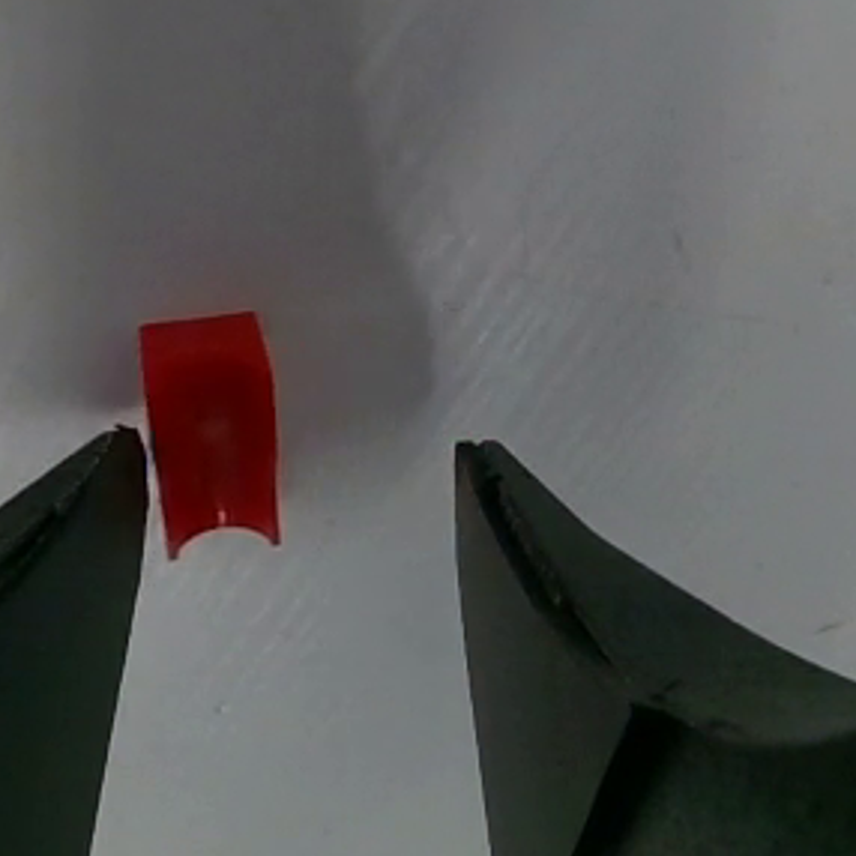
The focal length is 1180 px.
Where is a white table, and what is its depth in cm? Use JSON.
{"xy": [797, 13], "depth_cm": 15.5}
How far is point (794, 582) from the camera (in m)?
0.195
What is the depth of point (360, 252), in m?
0.158
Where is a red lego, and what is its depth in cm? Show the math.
Pixel: (208, 432)
Edge pixels: (200, 320), (226, 527)
Apparent span = sqrt((226 - 200)**2 + (527 - 320)**2) = 209 px
Real span ~ 2.9 cm
Distance = focal length * real span / apparent span = 1180 * 2.9 / 209 = 16.4 cm
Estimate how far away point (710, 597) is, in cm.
19.3
